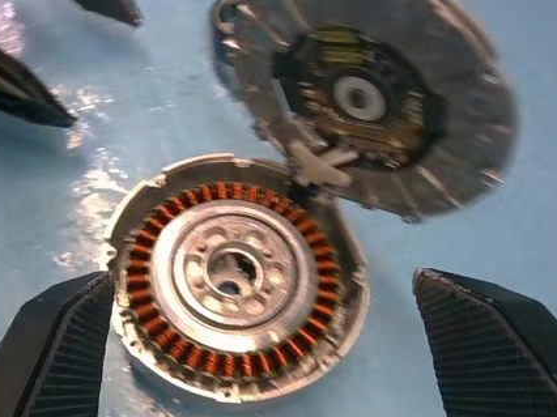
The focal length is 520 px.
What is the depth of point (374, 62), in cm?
15.3
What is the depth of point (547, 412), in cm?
6.5
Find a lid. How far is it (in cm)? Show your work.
Pixel: (368, 76)
Edges: (232, 33), (514, 134)
Size in the image = sqrt((514 - 232)^2 + (134 - 33)^2) = 300 px
True size ≈ 9.1 cm
Distance from the camera = focal length * true size / size in the image = 520 * 9.1 / 300 = 15.8 cm
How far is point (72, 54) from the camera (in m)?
0.28
